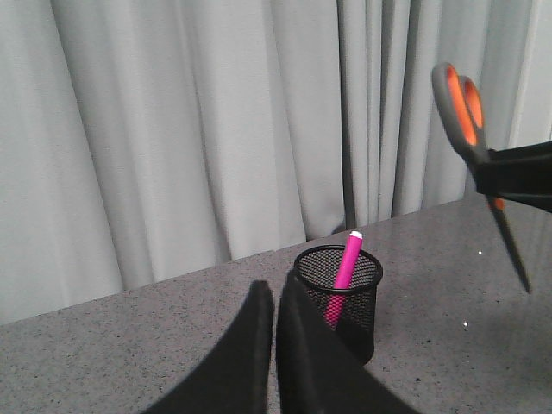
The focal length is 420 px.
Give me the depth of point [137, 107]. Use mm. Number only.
482

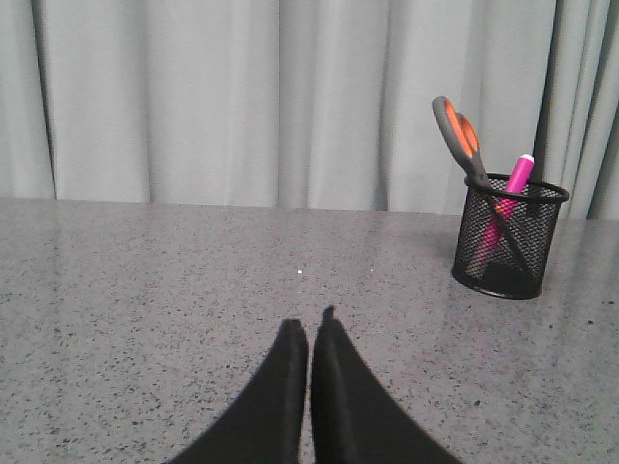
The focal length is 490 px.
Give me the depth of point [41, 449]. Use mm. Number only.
242

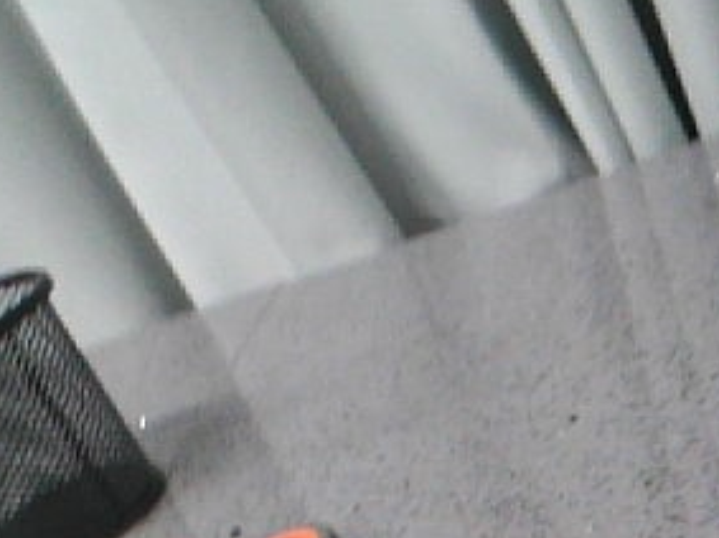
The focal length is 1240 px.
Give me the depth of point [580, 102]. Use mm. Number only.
661

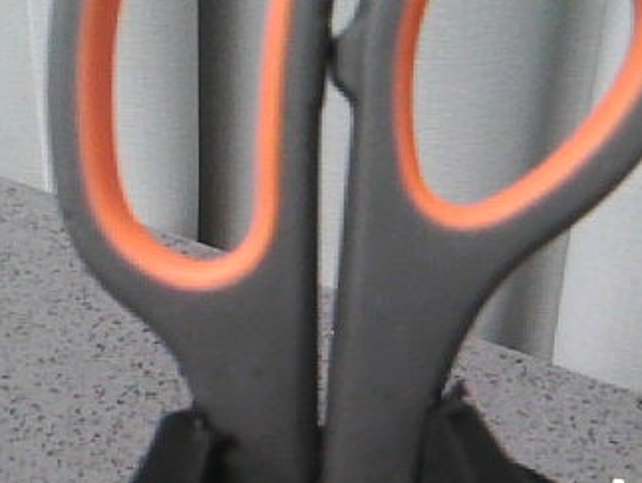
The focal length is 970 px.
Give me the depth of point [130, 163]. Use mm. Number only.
419

